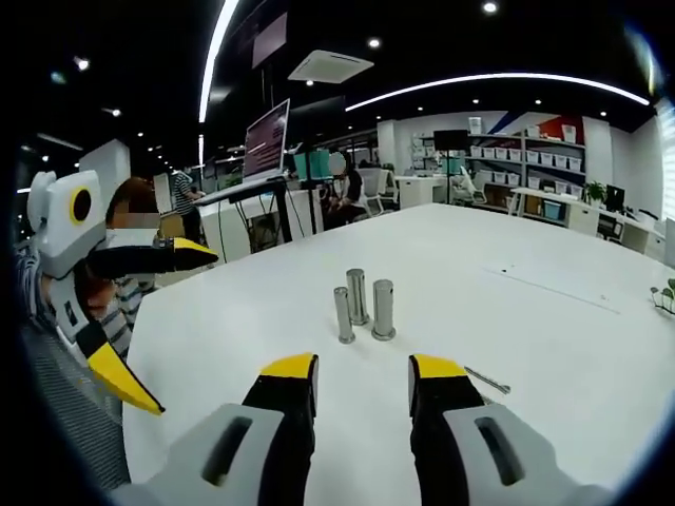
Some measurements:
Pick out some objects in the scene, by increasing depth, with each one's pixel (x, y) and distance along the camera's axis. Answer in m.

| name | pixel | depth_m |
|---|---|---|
| silver metal cylinder | [383, 329] | 0.222 |
| silver metal cylinder | [346, 335] | 0.225 |
| silver metal cylinder | [359, 315] | 0.250 |
| laptop | [265, 142] | 0.621 |
| white desk | [231, 234] | 1.746 |
| white desk | [412, 191] | 3.172 |

